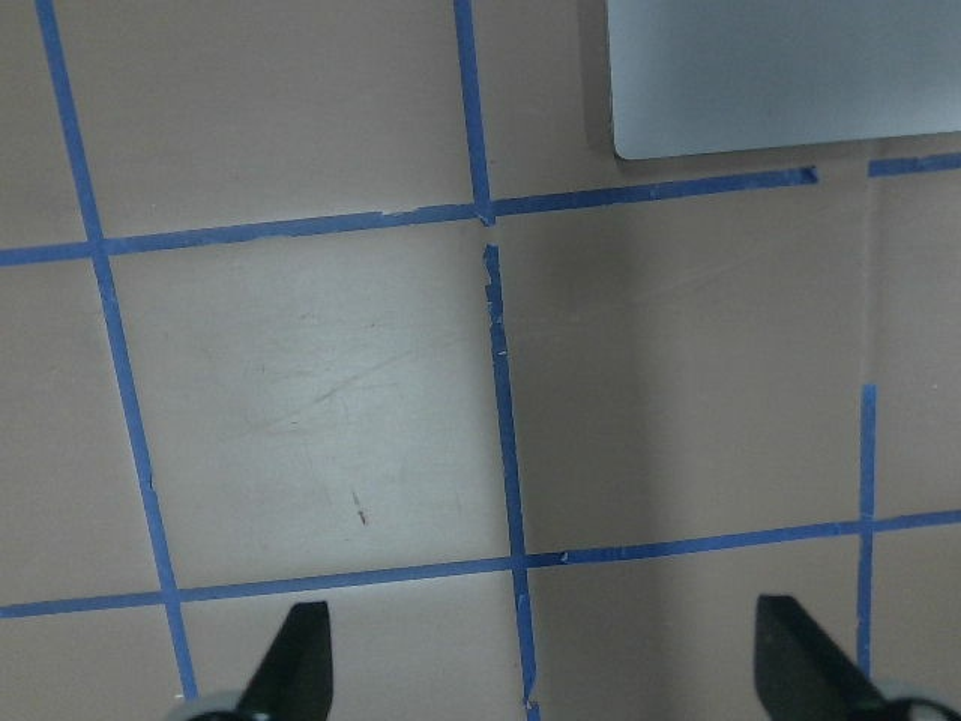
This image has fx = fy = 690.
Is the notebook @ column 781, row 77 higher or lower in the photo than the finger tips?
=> higher
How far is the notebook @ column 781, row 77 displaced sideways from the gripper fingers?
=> right by 16.4cm
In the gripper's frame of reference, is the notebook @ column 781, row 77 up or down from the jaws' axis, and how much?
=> up by 20.0cm
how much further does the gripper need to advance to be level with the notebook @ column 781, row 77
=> roughly 27.4cm
